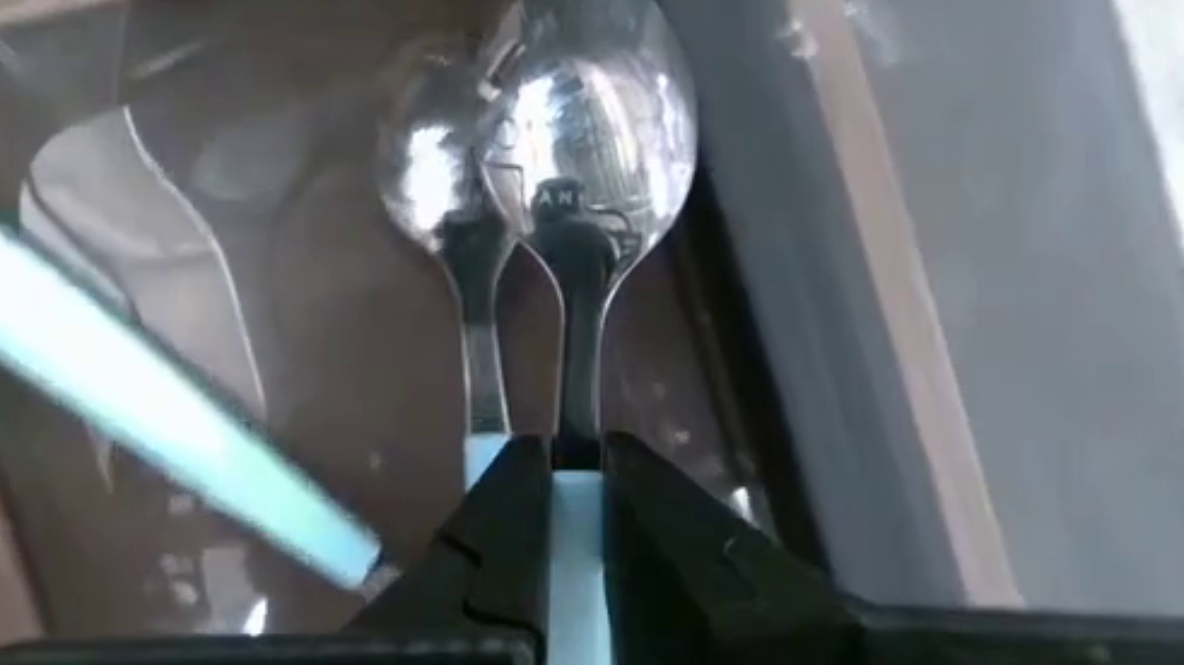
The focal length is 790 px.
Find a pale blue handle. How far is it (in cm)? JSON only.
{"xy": [107, 372], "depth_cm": 11.8}
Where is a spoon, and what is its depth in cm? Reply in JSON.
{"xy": [560, 143], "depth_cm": 11.0}
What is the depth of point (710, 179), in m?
0.142
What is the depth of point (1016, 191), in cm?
16.3
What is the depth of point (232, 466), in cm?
12.1
